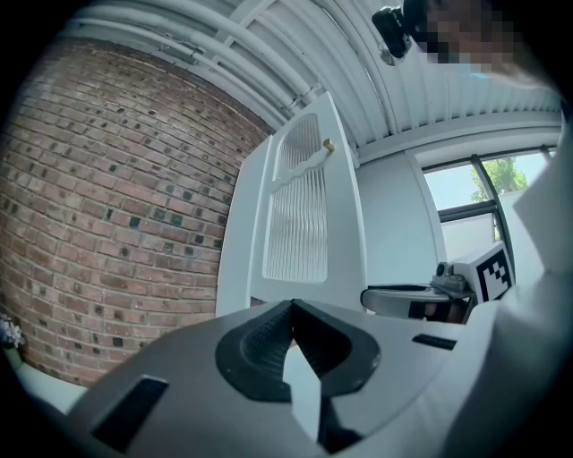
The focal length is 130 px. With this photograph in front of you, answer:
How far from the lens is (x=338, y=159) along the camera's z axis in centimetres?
23.0

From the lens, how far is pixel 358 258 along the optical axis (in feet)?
0.559

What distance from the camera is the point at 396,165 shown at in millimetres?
1267

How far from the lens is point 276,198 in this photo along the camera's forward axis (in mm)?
352

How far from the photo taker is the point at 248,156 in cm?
65.1

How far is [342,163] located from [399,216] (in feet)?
4.599

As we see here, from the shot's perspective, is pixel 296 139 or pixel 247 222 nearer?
pixel 296 139

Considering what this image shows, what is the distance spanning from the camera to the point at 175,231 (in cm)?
46.0

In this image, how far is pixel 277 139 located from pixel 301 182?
266 millimetres

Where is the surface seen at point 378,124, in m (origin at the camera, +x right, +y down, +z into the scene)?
(1.066, -1.238, 1.182)

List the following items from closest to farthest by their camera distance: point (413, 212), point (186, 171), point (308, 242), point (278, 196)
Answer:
point (308, 242) < point (278, 196) < point (186, 171) < point (413, 212)

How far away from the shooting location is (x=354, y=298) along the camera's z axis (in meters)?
0.158

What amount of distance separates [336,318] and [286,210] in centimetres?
26.6

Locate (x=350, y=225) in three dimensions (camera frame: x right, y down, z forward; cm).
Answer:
(9.3, -0.5, 19.1)

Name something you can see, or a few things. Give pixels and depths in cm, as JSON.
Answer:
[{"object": "door", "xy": [300, 224], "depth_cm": 27.9}]

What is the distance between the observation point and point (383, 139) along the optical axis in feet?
4.267

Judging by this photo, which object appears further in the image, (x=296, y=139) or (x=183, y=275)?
(x=183, y=275)

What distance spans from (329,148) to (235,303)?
0.485 meters
